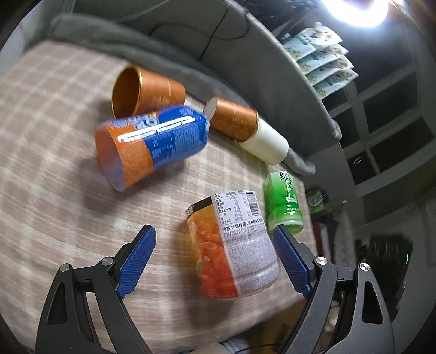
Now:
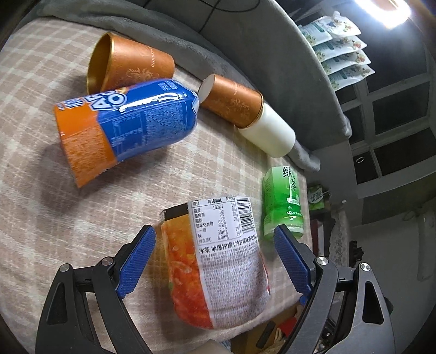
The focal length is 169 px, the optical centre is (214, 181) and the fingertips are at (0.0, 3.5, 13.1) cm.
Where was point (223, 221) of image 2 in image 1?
[237, 207]
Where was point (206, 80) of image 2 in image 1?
[209, 102]
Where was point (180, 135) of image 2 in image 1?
[196, 150]
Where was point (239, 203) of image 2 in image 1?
[247, 195]
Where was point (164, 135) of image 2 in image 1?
[187, 150]
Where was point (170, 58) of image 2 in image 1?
[182, 86]
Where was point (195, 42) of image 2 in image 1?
[196, 68]
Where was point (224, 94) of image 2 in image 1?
[226, 114]
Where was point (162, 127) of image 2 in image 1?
[185, 143]
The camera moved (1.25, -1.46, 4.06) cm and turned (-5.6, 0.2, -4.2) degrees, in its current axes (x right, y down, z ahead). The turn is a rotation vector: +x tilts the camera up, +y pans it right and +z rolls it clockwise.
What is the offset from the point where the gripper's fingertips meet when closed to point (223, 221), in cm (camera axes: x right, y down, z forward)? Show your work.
Same point in image 1: (237, 207)
Lens distortion: small
With the camera's turn undone = (237, 207) rotated by (5.6, -0.2, 4.2) degrees = (235, 192)
Parallax in y = 192 - 221 = -29 px
Pixels from centre = 192 - 181 = 11 px
Depth = (focal length * move down - pixels from centre * move ahead) / parallax = (169 * (-1.46) - 11 * 4.06) / (-29) = (-246.74 - 44.66) / (-29) = -291.4 / (-29) = 10.0 cm
Right of the camera = (x - centre x) * depth / focal length = (223 - 214) * 10.0 / 169 = 0.5 cm
Down from the camera = (y - centre y) * depth / focal length = (221 - 181) * 10.0 / 169 = 2.4 cm
From the fingertips = (right, down, depth) - fingertips = (0.5, 2.4, 10.0) - (0.0, 3.5, 13.1) = (0.5, -1.1, -3.1) cm
Would closing now pinch that exact spot? maybe
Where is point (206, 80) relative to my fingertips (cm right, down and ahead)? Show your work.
Same point in image 1: (209, 102)
Lens distortion: too large to triangulate
Estimated depth ~ 20.1 cm
Right of the camera ~ -1.1 cm
Down from the camera ~ -13.9 cm
From the fingertips = (right, down, depth) - fingertips = (-1.1, -13.9, 20.1) - (0.0, 3.5, 13.1) = (-1.1, -17.4, 7.0) cm
Would closing now pinch that exact spot? no
